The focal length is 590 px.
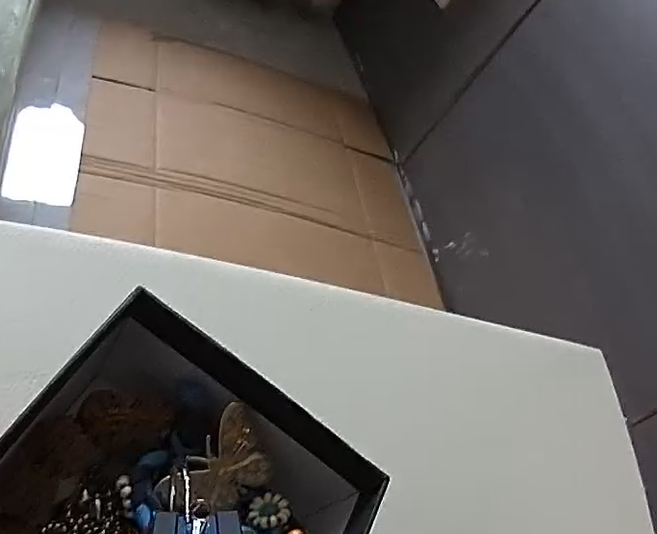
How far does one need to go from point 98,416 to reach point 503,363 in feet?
0.88

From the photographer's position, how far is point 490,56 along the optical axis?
1134 mm

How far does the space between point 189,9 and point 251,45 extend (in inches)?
7.23

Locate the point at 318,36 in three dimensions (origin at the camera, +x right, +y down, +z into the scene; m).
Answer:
(0.000, -0.661, 1.611)

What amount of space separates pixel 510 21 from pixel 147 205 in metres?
0.80

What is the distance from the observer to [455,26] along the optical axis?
123.8 cm

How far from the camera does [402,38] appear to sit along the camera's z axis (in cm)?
141.0

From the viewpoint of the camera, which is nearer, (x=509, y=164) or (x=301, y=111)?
(x=509, y=164)

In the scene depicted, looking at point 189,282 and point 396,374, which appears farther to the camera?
point 396,374

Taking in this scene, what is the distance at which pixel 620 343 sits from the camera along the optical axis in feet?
2.58

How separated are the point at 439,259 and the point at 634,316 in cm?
46.3

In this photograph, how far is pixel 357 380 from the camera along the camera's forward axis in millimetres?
286

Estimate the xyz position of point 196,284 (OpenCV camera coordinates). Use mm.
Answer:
(-60, 8, 267)

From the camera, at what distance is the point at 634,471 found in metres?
0.38

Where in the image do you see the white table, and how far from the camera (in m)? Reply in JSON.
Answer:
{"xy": [475, 400], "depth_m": 0.327}

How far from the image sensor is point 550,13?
3.283ft

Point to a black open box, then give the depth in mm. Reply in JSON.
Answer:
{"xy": [340, 476], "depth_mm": 187}

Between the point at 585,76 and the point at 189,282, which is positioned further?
the point at 585,76

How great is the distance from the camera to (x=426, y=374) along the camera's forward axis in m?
0.32
